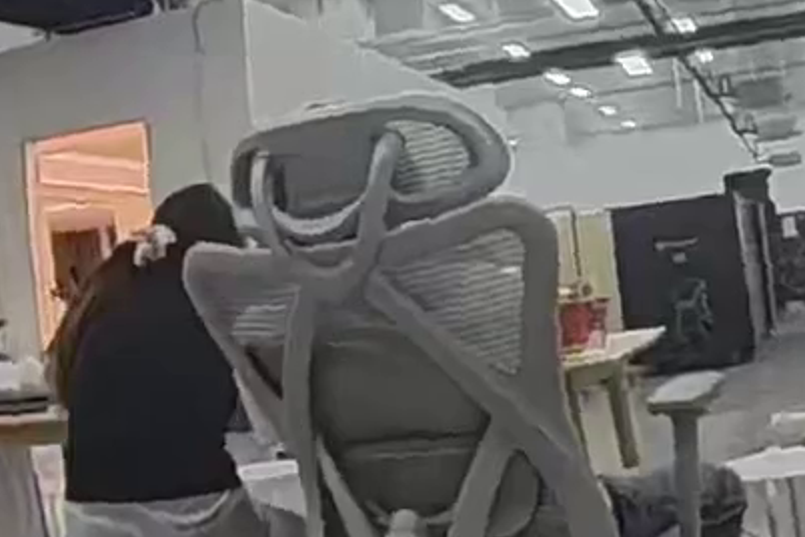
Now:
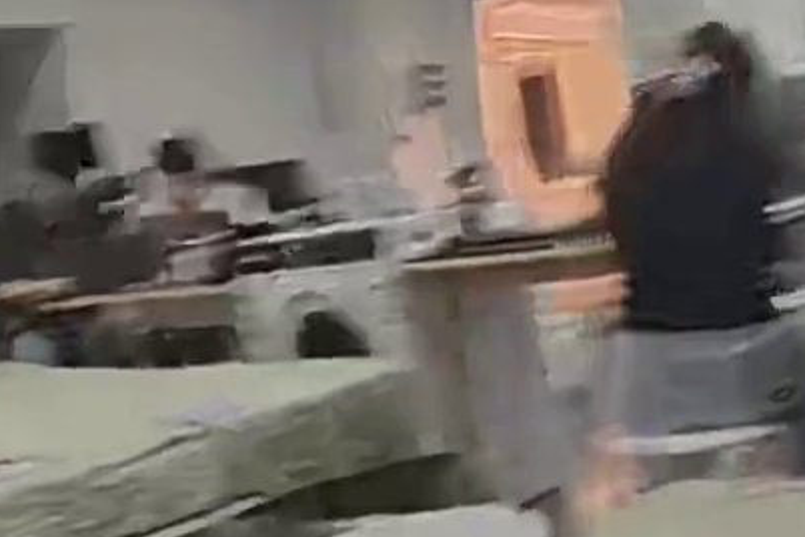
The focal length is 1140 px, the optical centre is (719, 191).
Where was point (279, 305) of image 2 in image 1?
out of view
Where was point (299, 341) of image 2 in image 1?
out of view
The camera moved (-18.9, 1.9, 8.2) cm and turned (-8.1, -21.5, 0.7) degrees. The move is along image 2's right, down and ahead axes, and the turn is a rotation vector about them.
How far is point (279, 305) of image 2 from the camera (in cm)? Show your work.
In image 1: out of view, so can't triangulate
Depth: about 282.2 cm
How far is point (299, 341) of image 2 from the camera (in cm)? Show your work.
In image 1: out of view, so can't triangulate
Depth: about 281.9 cm
